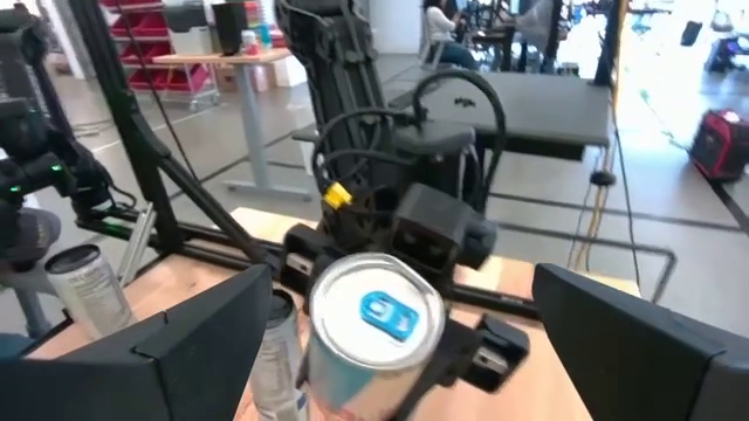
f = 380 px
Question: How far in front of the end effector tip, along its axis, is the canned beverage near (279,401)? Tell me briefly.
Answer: It's 0.18 m.

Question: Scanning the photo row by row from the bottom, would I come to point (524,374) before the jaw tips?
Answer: Yes.

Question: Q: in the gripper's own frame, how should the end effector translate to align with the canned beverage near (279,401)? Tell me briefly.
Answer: Approximately 0.10 m left and 0.25 m down.

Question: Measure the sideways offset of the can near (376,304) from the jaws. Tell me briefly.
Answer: Approximately 0.01 m left.

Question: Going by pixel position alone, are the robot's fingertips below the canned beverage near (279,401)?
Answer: No.

